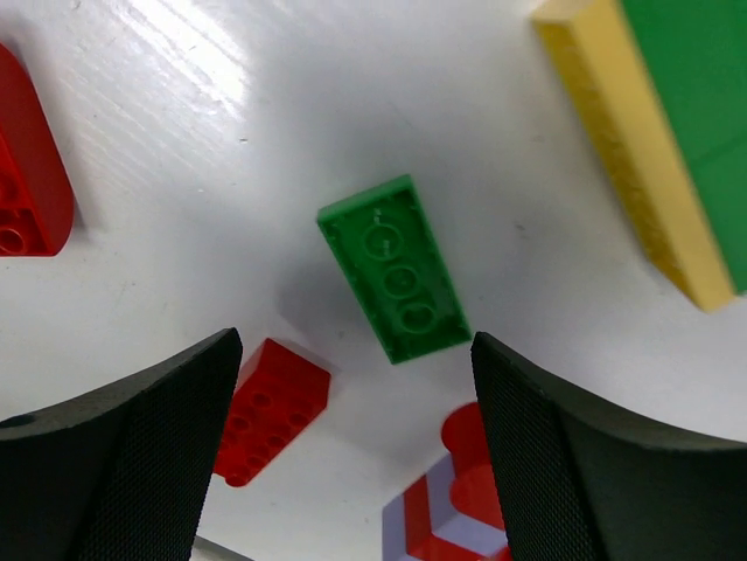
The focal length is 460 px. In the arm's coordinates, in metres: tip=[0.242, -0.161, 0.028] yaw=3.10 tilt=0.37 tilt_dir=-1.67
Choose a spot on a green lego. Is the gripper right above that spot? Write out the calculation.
Green lego: pixel (377, 230)
Going straight down, the gripper lands at: (355, 302)
Error right in the image: about 0.008 m
Error up in the image: about 0.033 m
Image right, in the arm's axes = (cos(yaw), sin(yaw)) = (cos(3.10), sin(3.10)) = (-0.999, 0.042)
Image up, in the arm's axes = (-sin(yaw), cos(yaw)) = (-0.042, -0.999)
Move = error right * image right + error up * image up = 0.008 * (-0.999, 0.042) + 0.033 * (-0.042, -0.999) = (-0.009, -0.033) m
Goal = tip + move = (0.242, -0.161) + (-0.009, -0.033) = (0.233, -0.194) m
Length of the move = sqrt((-0.009)^2 + (-0.033)^2) = 0.034 m
Lined up (within 0.02 m)? 0.034 >= 0.02, so no
